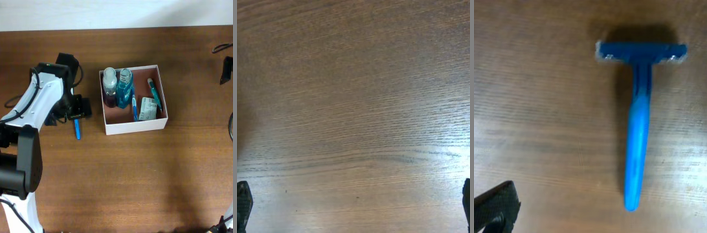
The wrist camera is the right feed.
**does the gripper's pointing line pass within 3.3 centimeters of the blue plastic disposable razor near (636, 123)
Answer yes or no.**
Yes

